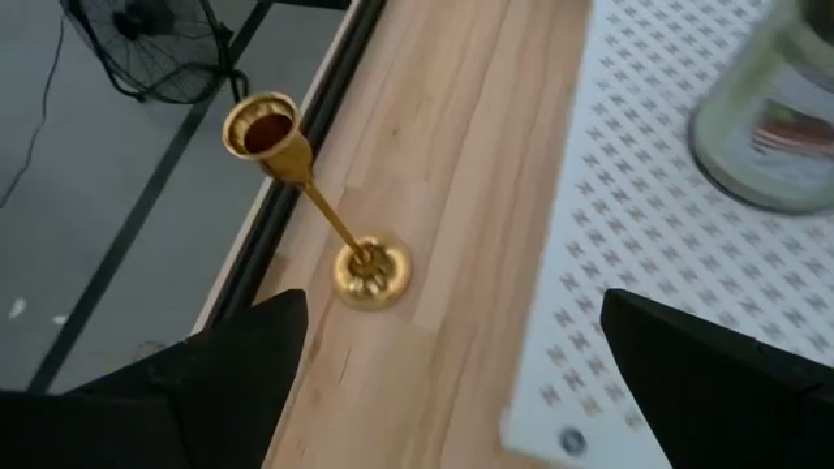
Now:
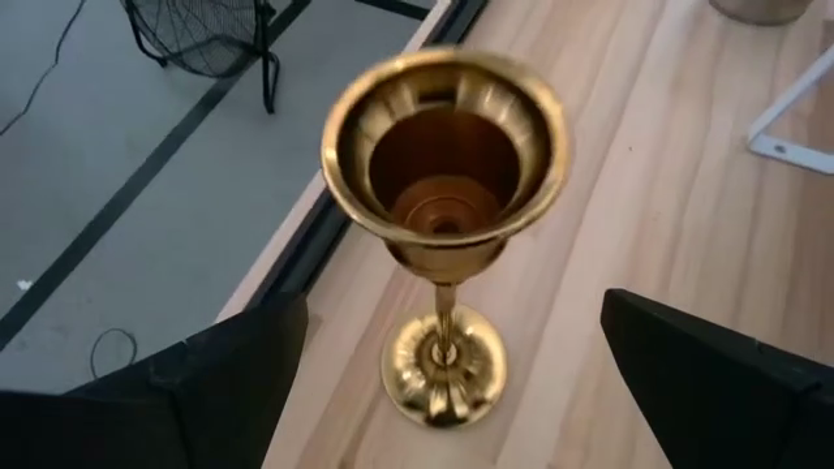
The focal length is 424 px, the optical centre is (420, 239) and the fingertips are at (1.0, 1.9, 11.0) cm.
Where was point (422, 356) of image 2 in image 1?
[352, 265]
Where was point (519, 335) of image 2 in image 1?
[419, 239]
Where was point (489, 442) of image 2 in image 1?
[406, 310]
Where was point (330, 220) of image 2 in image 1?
[281, 198]
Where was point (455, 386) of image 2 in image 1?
[376, 275]
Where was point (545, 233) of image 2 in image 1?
[432, 179]
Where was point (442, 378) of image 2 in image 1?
[366, 273]
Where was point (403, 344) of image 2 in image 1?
[341, 266]
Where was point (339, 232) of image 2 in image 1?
[290, 204]
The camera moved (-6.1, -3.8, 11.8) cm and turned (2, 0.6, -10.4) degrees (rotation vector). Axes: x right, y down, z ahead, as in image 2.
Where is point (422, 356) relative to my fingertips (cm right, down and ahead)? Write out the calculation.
In image 1: (352, 265)
Lens distortion: small
Without the rotation = (352, 265) rotated by (-2, -0.6, 10.4) degrees = (342, 267)
Parallax in y = 267 − 356 = -89 px
Pixels from centre = 267 − 239 = 28 px
Depth = (focal length × move down − pixels from centre × move ahead) / parallax = (424 × (-3.8) − 28 × 11.8) / (-89) = (-1611.2 − 330.4) / (-89) = -1941.6 / (-89) = 21.8 cm
Right of the camera = (x − centre x) × depth / focal length = (422 − 420) × 21.8 / 424 = 0.1 cm
Down from the camera = (y − centre y) × depth / focal length = (356 − 239) × 21.8 / 424 = 6.0 cm
Offset = (right, down, depth) − fingertips = (0.1, 6.0, 21.8) − (1.0, 1.9, 11.0) = (-0.9, 4.1, 10.8) cm
Would closing now pinch that exact spot? no
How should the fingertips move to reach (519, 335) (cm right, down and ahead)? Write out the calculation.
In image 1: (419, 239)
Lens distortion: small
Without the rotation = (419, 239) rotated by (-2, -0.6, 10.4) degrees = (413, 253)
Parallax in x = 413 − 519 = -106 px
Pixels from centre = 413 − 420 = -7 px
Depth = (focal length × move right − pixels from centre × move ahead) / parallax = (424 × (-6.1) − (-7) × 11.8) / (-106) = (-2586.4 − (-82.6)) / (-106) = -2503.8 / (-106) = 23.6 cm
Right of the camera = (x − centre x) × depth / focal length = (519 − 420) × 23.6 / 424 = 5.5 cm
Down from the camera = (y − centre y) × depth / focal length = (335 − 239) × 23.6 / 424 = 5.3 cm
Offset = (right, down, depth) − fingertips = (5.5, 5.3, 23.6) − (1.0, 1.9, 11.0) = (4.5, 3.4, 12.6) cm
Would closing now pinch that exact spot? no
